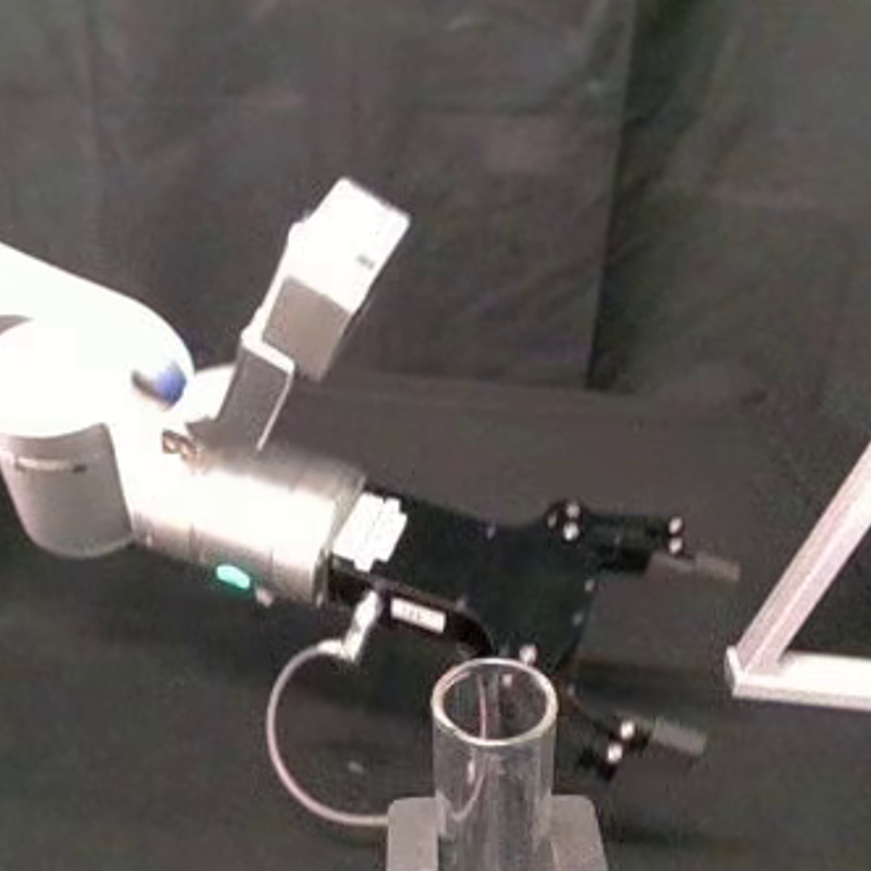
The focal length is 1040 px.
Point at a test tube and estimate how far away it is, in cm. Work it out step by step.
Location: (494, 704)
Opposite edges: (440, 849), (550, 848)
Apparent size = √((550 - 440)² + (849 - 848)²) = 110 px
Physical size ≈ 1.5 cm
Depth = focal length · physical size / apparent size = 1040 · 1.5 / 110 = 14.2 cm
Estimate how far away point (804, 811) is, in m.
0.458
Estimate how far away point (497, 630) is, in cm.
37.2
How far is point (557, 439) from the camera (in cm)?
74.3
